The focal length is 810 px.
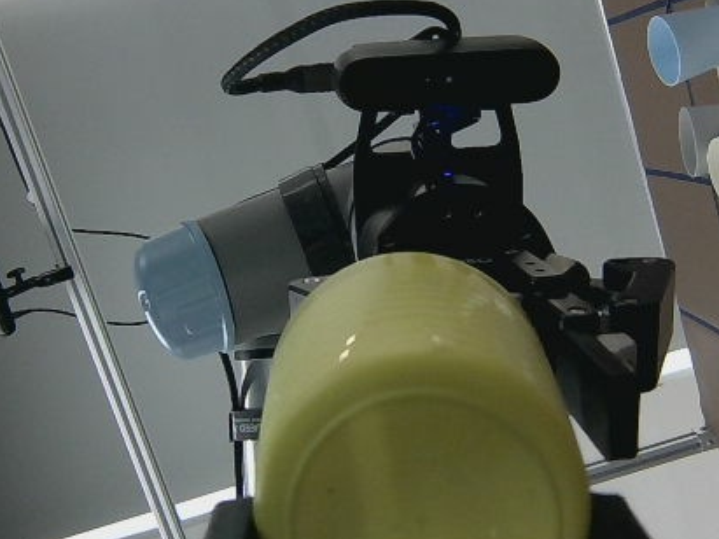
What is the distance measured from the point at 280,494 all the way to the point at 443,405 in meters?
0.03

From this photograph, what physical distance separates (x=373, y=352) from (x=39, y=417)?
237.8 cm

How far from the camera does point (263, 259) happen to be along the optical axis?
1.405ft

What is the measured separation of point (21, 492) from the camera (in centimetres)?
237.7

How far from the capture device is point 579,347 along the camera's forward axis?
0.22 m

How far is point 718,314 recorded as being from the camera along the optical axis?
1178 millimetres

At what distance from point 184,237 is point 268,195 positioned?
51 mm

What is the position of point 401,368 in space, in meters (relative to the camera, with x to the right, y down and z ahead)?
(0.007, 0.017, 0.142)

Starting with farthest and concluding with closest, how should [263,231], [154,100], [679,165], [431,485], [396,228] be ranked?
[154,100], [679,165], [263,231], [396,228], [431,485]

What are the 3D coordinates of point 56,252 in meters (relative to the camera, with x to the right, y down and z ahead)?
(-0.484, -0.027, 1.302)

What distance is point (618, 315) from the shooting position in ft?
0.79

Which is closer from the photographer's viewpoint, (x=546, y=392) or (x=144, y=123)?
(x=546, y=392)

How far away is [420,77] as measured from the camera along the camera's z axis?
307mm

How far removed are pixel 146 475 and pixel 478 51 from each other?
121.1cm

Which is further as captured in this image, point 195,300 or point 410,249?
point 195,300

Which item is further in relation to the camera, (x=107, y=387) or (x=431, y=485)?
(x=107, y=387)

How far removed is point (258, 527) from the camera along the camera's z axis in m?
0.15

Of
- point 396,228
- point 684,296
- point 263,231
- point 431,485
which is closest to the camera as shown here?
point 431,485

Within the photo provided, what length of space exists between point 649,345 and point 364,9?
19.9cm

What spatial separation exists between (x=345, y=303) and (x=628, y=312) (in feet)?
0.34

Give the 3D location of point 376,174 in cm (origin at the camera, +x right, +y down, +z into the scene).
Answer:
(0.7, -4.1, 34.7)

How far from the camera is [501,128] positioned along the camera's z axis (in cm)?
33.0

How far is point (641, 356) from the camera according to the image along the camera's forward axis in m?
0.24
